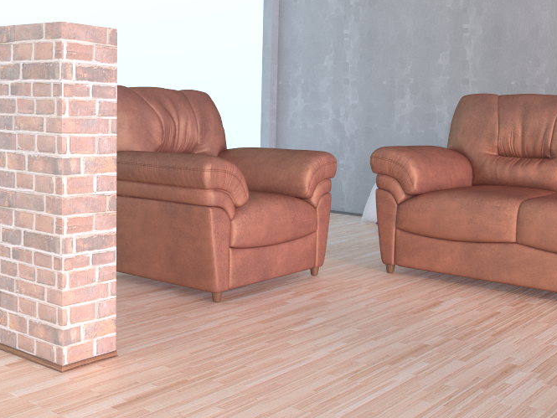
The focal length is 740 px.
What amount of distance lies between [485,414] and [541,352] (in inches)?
25.5

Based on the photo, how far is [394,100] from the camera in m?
5.67

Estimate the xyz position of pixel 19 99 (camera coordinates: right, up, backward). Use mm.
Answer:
(-807, 344, -2376)

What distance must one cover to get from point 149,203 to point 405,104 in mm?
2890

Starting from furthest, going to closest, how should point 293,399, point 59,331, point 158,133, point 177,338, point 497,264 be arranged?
1. point 158,133
2. point 497,264
3. point 177,338
4. point 59,331
5. point 293,399

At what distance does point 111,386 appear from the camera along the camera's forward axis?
2.23 metres

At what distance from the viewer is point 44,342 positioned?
7.85ft

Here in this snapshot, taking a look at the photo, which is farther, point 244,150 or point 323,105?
point 323,105

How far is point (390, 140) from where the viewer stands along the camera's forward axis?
573 centimetres

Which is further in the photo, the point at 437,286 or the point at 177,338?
the point at 437,286

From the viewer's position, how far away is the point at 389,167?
374cm

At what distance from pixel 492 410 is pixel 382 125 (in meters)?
3.91

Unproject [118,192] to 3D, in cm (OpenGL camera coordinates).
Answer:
(-72, 8, -340)

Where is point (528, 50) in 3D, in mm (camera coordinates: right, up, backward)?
(1718, 1086, -4963)

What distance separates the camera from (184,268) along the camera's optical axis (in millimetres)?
3235

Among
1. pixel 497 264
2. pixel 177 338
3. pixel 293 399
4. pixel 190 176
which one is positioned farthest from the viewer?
pixel 497 264

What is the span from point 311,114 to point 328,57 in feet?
1.63

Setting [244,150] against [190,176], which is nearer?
[190,176]

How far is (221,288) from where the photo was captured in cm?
316

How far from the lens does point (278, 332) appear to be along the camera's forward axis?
9.09 ft

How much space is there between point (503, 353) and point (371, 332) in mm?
497

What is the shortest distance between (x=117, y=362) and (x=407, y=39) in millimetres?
3889

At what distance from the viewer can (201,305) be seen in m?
3.15
